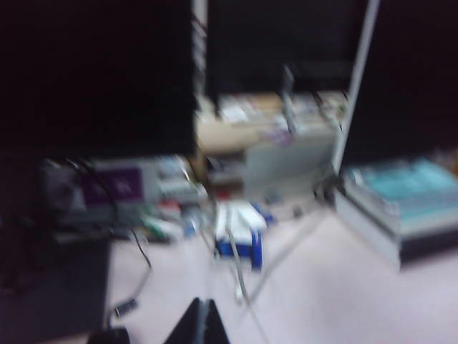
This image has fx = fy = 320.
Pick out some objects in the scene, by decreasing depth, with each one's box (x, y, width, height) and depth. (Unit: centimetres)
- black monitor: [205, 0, 161, 100], 79.9 cm
- blue and white box: [215, 201, 52, 68], 71.3 cm
- purple and white box: [82, 167, 63, 41], 64.6 cm
- white cable: [225, 206, 25, 99], 62.6 cm
- black monitor: [342, 0, 116, 166], 60.3 cm
- black cable: [66, 158, 86, 170], 53.5 cm

